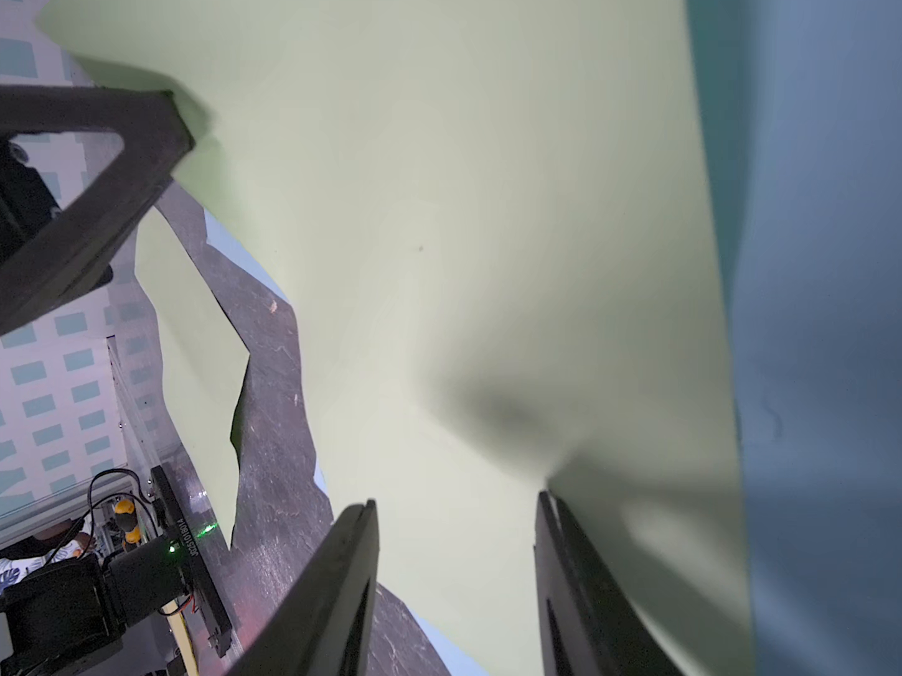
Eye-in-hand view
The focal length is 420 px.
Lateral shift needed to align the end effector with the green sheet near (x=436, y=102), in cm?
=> 0.3 cm to the left
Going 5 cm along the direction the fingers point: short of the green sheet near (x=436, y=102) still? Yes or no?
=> no
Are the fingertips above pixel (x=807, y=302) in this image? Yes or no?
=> no
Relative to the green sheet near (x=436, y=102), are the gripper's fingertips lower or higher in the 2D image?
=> lower
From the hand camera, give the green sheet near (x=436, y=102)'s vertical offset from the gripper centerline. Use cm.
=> 8.4 cm up
